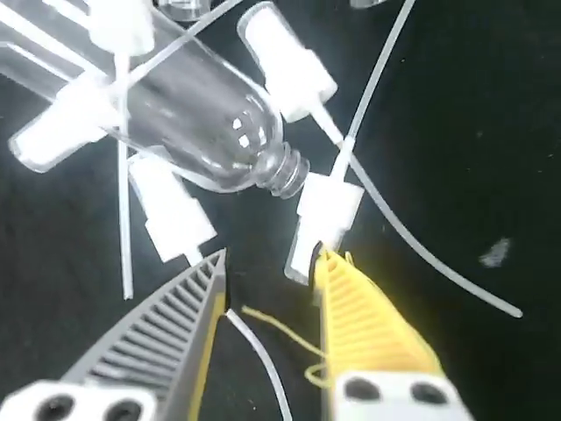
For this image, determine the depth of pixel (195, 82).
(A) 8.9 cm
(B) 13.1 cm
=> B
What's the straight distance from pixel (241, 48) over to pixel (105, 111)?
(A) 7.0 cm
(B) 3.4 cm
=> A
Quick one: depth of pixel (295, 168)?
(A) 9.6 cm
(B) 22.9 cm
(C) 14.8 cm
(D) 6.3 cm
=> C
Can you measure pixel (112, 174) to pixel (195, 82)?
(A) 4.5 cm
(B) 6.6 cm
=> B
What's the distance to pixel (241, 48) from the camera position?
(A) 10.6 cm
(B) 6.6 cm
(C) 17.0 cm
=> C
